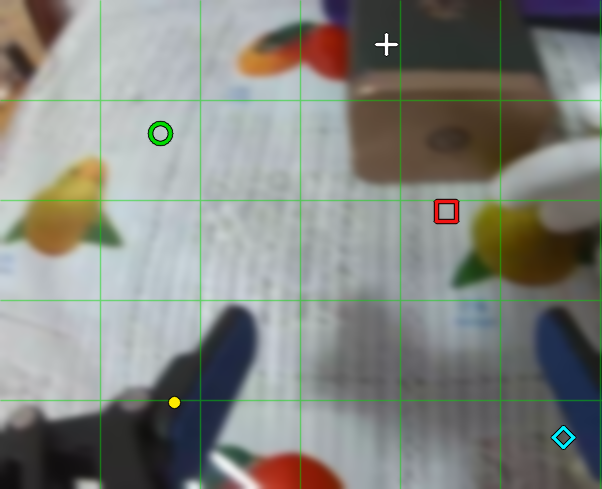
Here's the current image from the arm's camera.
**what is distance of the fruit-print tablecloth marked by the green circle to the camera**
approx. 23.3 cm

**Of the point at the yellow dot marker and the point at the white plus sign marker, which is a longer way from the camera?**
the point at the white plus sign marker

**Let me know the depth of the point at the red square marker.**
approx. 18.5 cm

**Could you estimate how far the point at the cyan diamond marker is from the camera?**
approx. 13.6 cm

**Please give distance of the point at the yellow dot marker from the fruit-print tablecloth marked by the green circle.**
approx. 18.8 cm

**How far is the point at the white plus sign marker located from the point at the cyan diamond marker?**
approx. 17.3 cm

